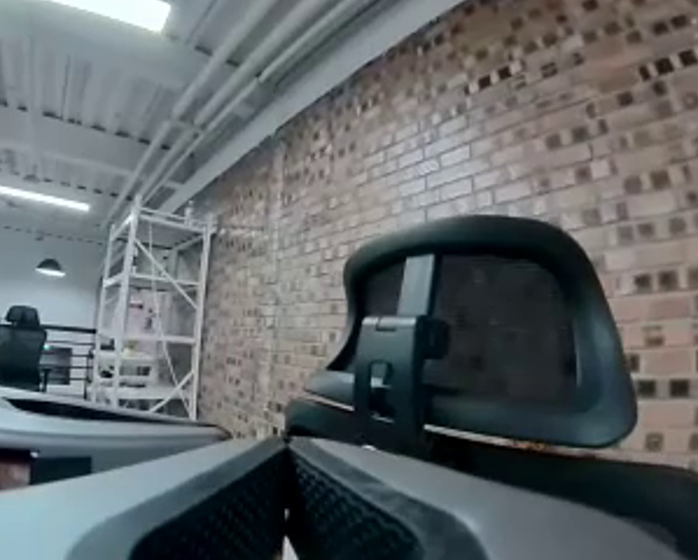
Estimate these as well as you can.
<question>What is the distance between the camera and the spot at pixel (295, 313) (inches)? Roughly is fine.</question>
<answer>The camera is 66 inches from the spot at pixel (295, 313).</answer>
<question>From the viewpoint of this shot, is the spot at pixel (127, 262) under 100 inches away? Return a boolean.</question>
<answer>True</answer>
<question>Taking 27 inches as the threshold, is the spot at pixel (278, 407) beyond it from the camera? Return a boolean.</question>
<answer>True</answer>
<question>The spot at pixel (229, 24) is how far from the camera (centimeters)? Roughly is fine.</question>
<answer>It's about 180 centimeters away.</answer>
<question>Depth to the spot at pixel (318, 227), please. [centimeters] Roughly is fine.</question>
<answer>Approximately 164 centimeters.</answer>
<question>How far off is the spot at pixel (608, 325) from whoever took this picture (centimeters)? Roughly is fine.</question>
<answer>About 25 centimeters.</answer>
